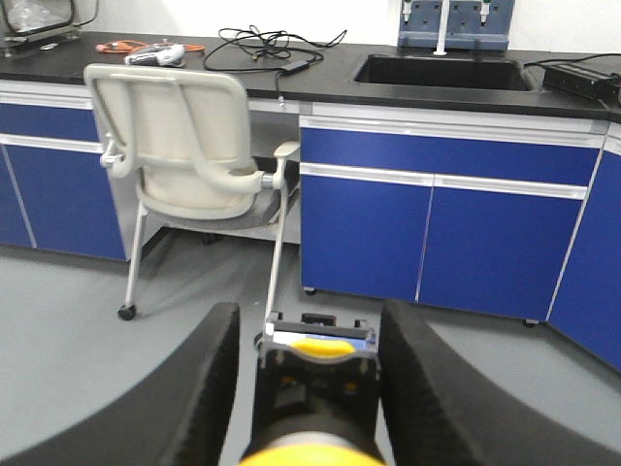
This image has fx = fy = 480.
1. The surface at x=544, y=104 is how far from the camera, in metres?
Approx. 1.23 meters
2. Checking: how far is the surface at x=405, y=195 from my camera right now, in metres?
Approx. 1.43 meters
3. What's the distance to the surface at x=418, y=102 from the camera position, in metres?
Approx. 1.27 meters
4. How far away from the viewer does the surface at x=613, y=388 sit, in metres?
Approx. 1.40 meters
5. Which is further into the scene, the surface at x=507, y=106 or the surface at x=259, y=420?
The surface at x=507, y=106
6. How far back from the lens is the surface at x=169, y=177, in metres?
Approx. 1.37 meters
